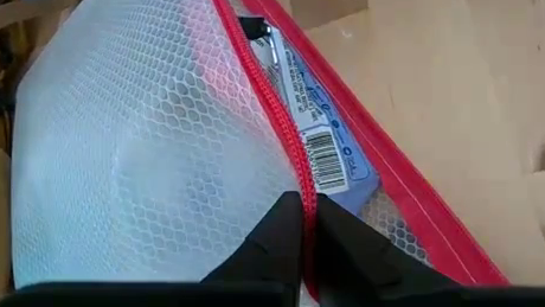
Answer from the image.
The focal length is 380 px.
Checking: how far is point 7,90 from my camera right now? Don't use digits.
Thirty centimetres

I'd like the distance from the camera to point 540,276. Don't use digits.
Fourteen centimetres

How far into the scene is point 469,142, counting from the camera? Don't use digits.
Sixteen centimetres

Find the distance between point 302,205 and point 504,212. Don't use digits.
Ten centimetres

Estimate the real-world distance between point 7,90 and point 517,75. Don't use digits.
Thirty-four centimetres

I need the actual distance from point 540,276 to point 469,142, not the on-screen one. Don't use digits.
Six centimetres

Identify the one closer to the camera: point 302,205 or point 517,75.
Point 302,205

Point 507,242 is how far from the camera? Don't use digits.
Fifteen centimetres

